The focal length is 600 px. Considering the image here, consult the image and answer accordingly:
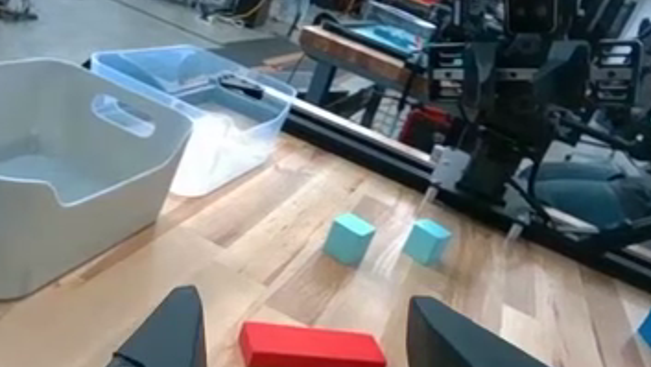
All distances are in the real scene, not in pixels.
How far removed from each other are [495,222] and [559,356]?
249 millimetres

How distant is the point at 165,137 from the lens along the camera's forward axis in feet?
1.488

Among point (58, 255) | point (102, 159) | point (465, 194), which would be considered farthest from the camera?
point (465, 194)

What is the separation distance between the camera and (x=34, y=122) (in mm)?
463

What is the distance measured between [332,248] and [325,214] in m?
0.081

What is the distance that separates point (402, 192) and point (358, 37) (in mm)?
1103

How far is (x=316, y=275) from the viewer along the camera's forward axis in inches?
18.23

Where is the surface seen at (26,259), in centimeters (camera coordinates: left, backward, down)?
(15.9, -30.8, 4.0)

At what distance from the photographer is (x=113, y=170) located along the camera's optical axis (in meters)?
0.469

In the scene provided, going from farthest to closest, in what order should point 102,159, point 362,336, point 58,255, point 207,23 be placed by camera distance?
1. point 207,23
2. point 102,159
3. point 362,336
4. point 58,255

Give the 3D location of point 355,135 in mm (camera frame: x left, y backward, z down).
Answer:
(-38, -798, -62)

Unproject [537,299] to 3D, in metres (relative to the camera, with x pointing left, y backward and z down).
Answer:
(-0.201, -0.570, 0.111)

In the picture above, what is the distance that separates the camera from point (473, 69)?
22.97 inches

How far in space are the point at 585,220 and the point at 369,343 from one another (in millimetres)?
464

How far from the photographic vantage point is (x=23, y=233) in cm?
29.6

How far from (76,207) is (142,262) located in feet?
0.270

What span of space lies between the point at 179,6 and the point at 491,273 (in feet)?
13.387

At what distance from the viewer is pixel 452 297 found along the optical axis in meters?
0.512

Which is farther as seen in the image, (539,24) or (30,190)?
(539,24)

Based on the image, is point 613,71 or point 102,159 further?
point 613,71

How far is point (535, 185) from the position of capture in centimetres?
76.9

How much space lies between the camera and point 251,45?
157.25 inches

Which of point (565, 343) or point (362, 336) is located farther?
point (565, 343)
